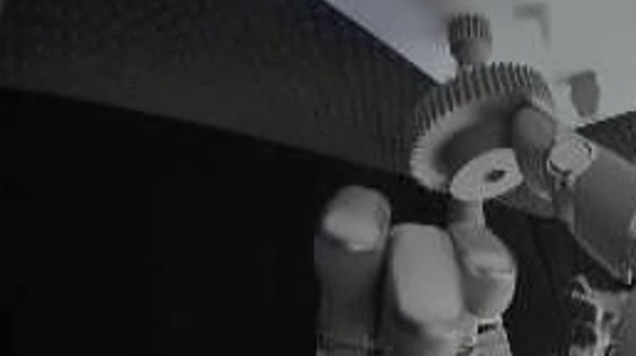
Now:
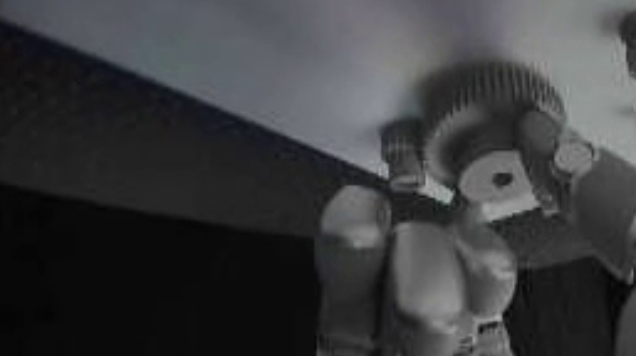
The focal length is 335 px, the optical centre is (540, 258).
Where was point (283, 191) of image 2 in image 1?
[335, 101]
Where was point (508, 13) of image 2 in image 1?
out of view
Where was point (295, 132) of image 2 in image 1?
[366, 24]
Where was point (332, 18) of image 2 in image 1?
out of view
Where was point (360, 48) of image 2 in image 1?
out of view
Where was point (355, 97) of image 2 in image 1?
out of view
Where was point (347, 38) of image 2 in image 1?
out of view
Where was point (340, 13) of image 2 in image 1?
out of view
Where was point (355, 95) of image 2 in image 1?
out of view
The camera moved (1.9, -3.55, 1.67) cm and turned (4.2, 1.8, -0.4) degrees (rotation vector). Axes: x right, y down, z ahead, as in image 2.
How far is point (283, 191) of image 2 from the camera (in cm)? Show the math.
Match in image 1: (335, 101)
Lens distortion: too large to triangulate
Depth by eye ~ 16.5 cm
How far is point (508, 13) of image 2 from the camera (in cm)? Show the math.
Match in image 1: out of view, so can't triangulate
Depth by eye ~ 9.1 cm
